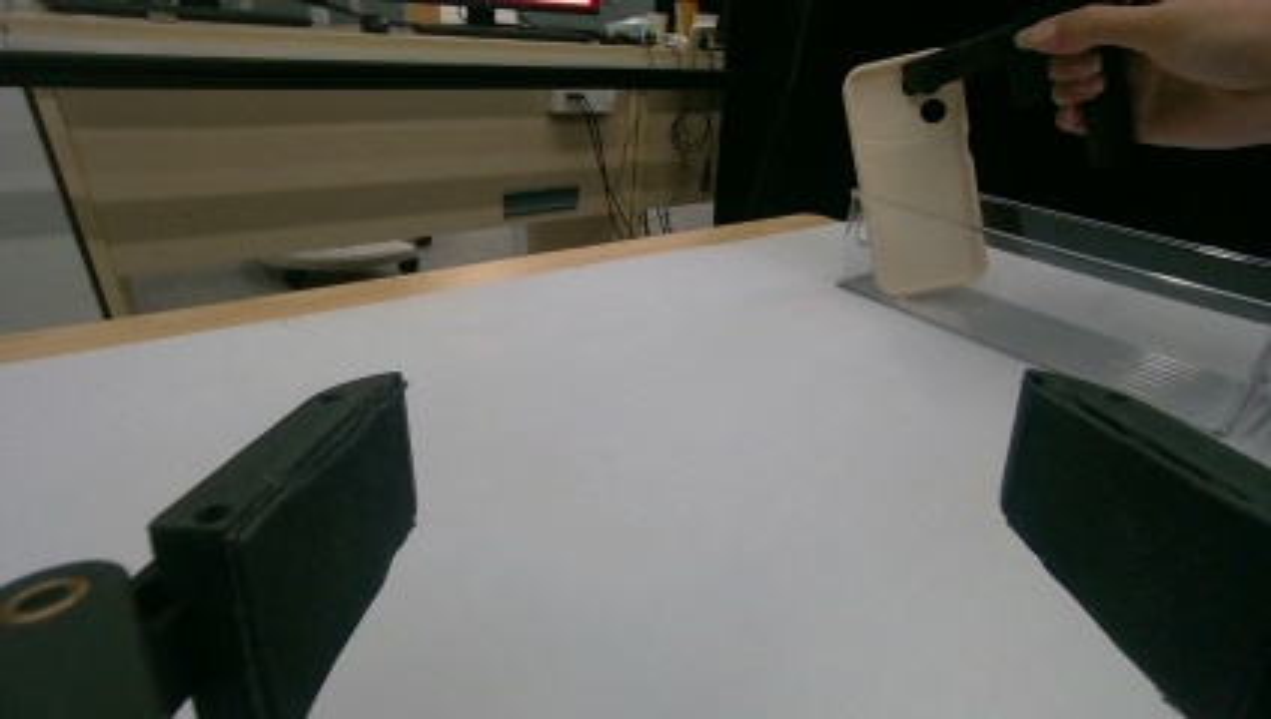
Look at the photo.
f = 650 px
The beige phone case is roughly 8.4 cm across.
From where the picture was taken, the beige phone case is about 48.4 cm away.
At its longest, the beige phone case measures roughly 17.2 cm.
